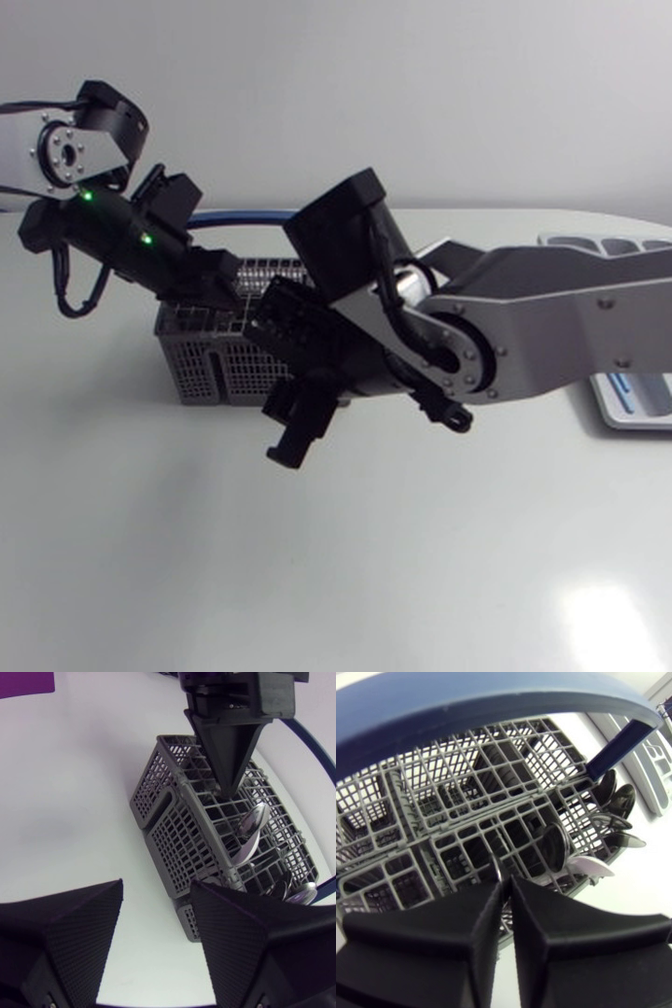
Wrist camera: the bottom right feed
> Depth-wise, pixel [624, 868] or the blue bail handle at [448, 706]: which comes first?
The blue bail handle at [448, 706]
> In three-dimensional space, how far apart are pixel [647, 851] and the blue bail handle at [448, 706] in metres?
~0.447 meters
> What's the range from the camera to pixel [502, 952] in metres?
~0.225 meters
> Which object, pixel [647, 851] or pixel [656, 677], has more distance to the camera?
Pixel [656, 677]
